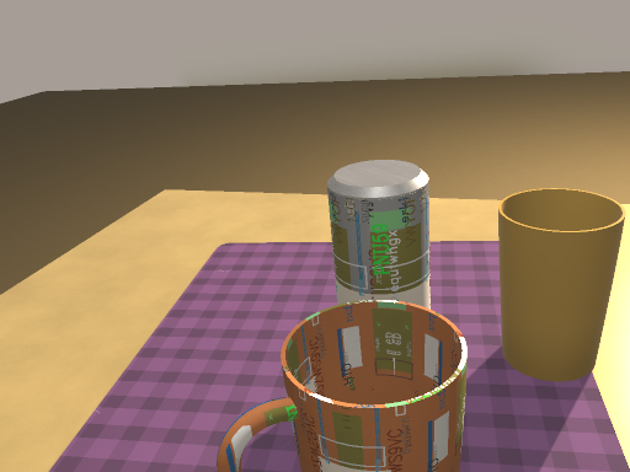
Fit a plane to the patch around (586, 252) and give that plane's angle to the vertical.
around 2°
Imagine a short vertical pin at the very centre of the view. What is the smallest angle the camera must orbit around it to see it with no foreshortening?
around 24°
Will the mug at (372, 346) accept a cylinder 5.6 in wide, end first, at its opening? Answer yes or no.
no
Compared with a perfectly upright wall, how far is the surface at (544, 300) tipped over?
around 3°
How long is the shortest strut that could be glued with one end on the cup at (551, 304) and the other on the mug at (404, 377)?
around 3.1 in
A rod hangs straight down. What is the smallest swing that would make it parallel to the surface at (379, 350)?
around 2°
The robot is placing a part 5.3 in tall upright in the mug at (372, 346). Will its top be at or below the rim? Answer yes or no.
no
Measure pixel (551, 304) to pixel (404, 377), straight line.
around 3.7 in
